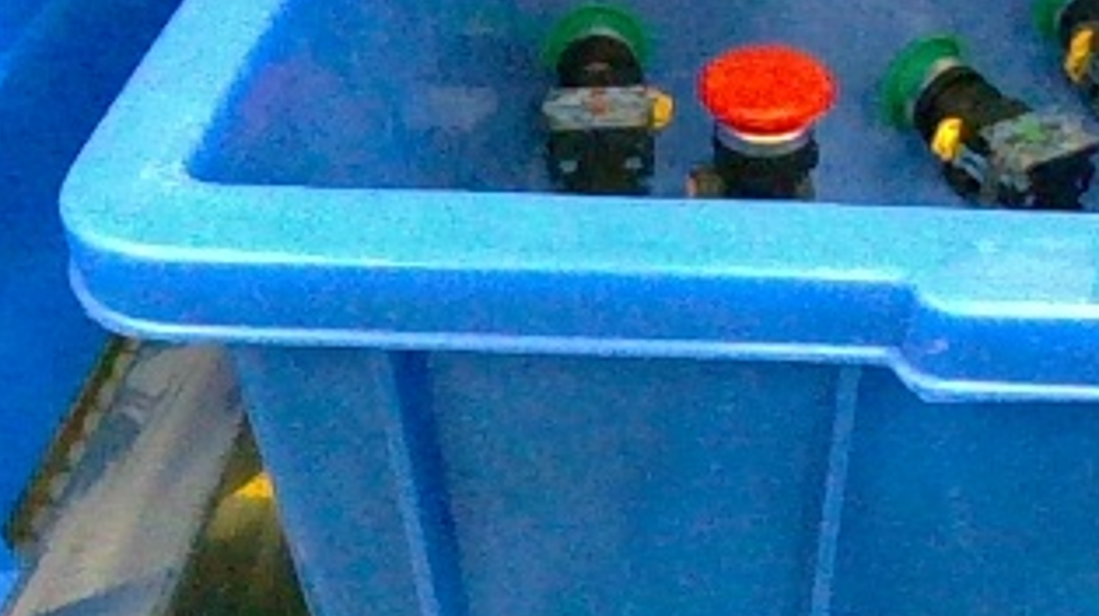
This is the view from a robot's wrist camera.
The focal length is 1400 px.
Give the depth of the red button @ (761, 92) relative to the camera. No need to be exact. 41 cm
Check whether the width of the red button @ (761, 92) is under 2 cm. Write 1 for yes and 0 for no. 0
